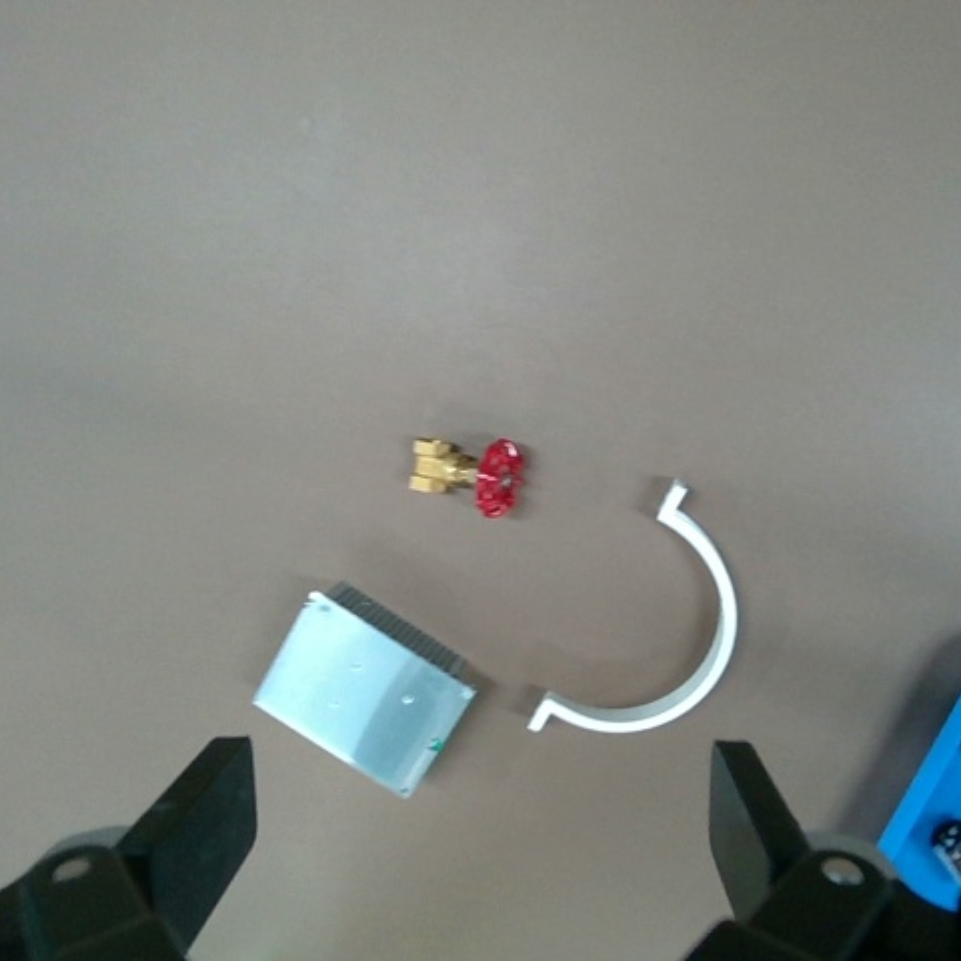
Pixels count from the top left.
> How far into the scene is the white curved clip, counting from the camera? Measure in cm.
About 52.8cm.
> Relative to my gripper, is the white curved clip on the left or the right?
Right.
